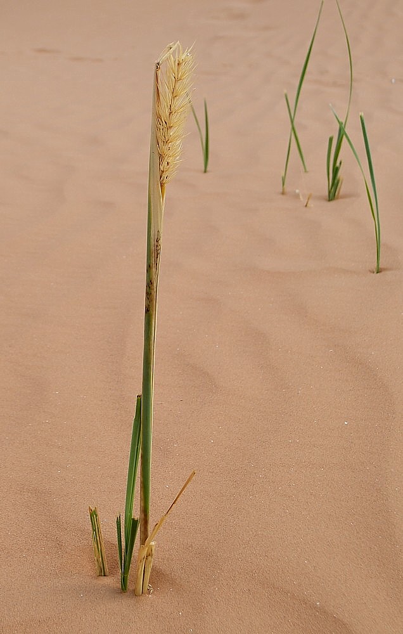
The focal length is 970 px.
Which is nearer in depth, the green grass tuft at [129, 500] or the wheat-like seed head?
the wheat-like seed head
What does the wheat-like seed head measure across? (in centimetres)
about 3.2 cm
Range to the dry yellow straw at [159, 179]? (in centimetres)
about 93.8 cm
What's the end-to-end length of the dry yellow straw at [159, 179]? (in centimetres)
about 52.8 cm
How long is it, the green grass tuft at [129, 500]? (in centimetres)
about 22.4 cm
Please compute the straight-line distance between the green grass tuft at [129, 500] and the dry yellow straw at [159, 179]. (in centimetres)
about 38.1 cm
